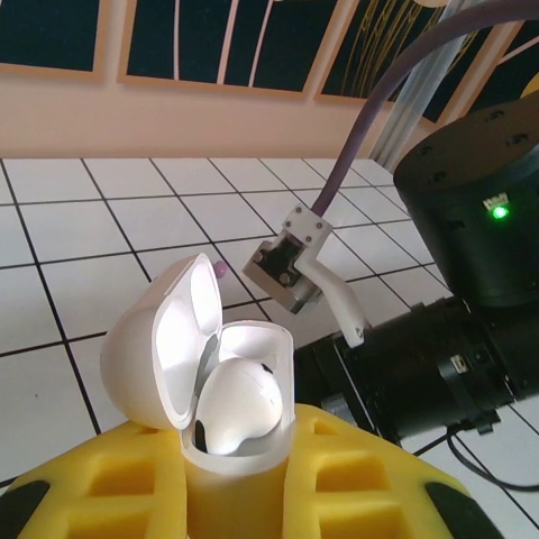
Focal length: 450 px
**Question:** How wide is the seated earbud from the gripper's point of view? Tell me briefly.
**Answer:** Around 0.6 in, I'd say.

